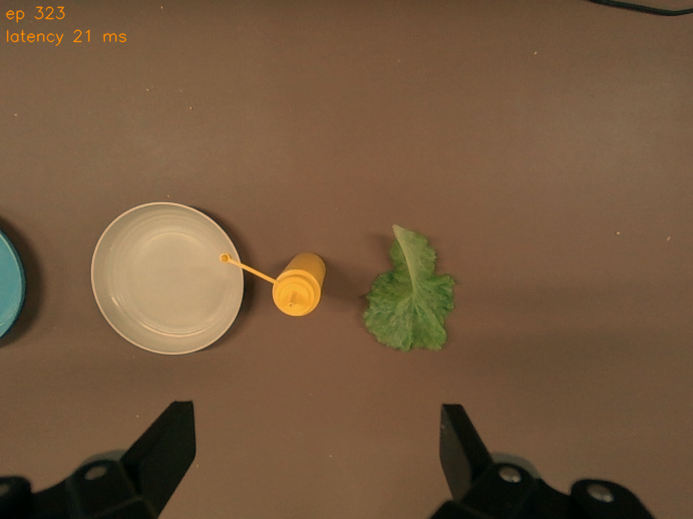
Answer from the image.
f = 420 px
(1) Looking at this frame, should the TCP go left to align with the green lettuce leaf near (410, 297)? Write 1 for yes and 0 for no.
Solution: 0
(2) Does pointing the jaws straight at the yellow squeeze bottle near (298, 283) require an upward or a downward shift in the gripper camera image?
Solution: up
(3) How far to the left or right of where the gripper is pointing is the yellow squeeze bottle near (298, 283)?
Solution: left by 1.4 in
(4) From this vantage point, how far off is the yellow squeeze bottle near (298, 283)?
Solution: roughly 15.8 in
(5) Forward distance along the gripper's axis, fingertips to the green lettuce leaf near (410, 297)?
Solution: roughly 14.3 in
